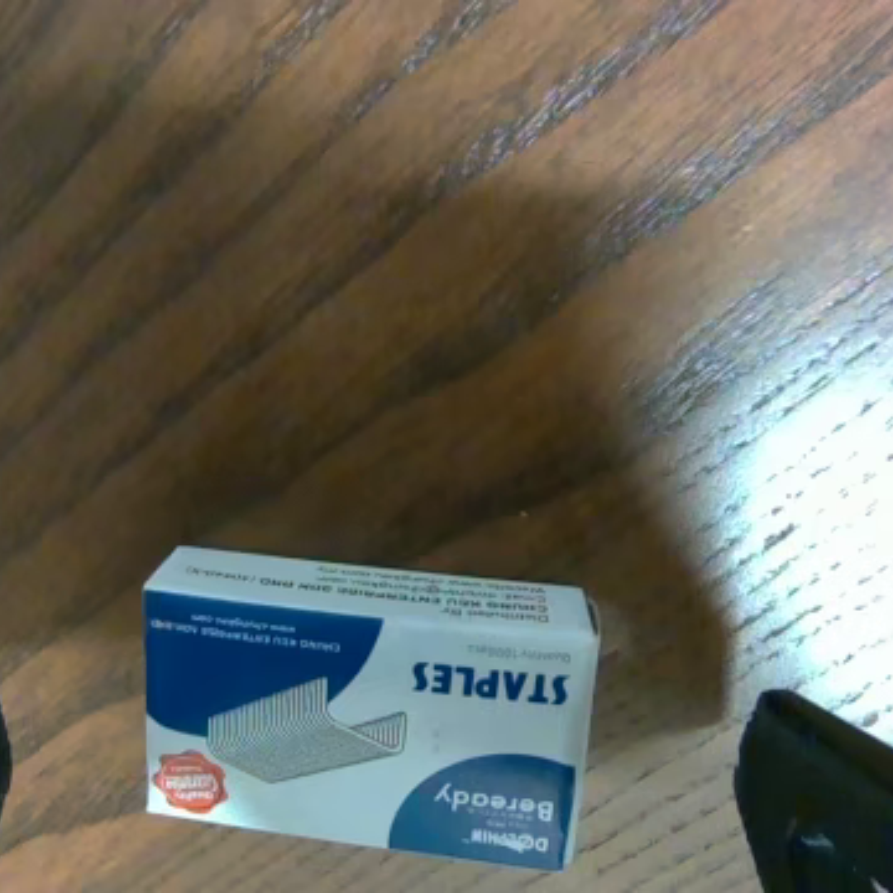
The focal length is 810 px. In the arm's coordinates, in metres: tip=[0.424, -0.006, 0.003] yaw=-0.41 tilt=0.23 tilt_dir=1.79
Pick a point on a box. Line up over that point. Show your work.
Box: at (368, 693)
Where the gripper would land: (357, 732)
Error right in the image ~ 0.001 m
Error up in the image ~ 0.007 m
Image right, in the arm's axes = (cos(yaw), sin(yaw)) = (cos(-0.41), sin(-0.41)) = (0.917, -0.399)
Image up, in the arm's axes = (-sin(yaw), cos(yaw)) = (0.399, 0.917)
Move = error right * image right + error up * image up = 0.001 * (0.917, -0.399) + 0.007 * (0.399, 0.917) = (0.004, 0.006) m
New position = tip + move = (0.424, -0.006) + (0.004, 0.006) = (0.428, 0.000) m
Length of the move = sqrt(0.004**2 + 0.006**2) = 0.007 m
Lined up to begin with (within 0.02 m)? 0.007 < 0.02, so yes
